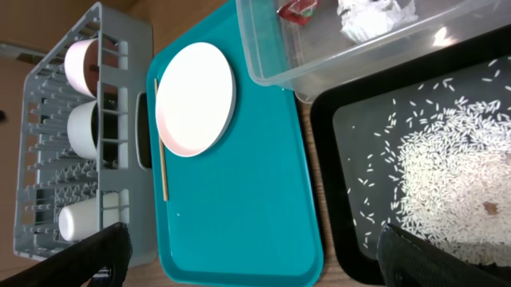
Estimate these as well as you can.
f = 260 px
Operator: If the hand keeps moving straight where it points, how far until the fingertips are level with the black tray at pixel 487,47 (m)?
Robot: About 0.146 m, forward only.
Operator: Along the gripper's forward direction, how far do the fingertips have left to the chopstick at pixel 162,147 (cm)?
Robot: Looks like 36.2 cm.
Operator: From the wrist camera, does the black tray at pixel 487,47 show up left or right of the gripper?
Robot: It's right for the black tray at pixel 487,47.
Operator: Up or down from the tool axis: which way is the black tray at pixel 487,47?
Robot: It's up.
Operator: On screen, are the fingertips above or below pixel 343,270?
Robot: In the shot, the fingertips are above pixel 343,270.
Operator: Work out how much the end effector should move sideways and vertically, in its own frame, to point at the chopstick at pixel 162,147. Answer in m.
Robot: It's 0.172 m to the left and 0.138 m down.
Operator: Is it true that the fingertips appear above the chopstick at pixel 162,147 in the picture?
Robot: No.
